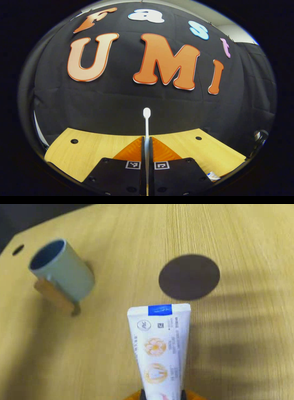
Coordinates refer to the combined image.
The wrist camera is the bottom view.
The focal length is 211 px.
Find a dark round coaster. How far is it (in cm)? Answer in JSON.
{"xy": [190, 277], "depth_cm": 30.1}
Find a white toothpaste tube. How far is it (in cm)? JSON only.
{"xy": [160, 348], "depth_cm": 11.4}
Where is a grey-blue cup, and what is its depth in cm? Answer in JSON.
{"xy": [62, 268], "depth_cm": 27.2}
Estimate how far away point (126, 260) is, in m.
0.359
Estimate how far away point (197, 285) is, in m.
0.288
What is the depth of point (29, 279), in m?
0.426
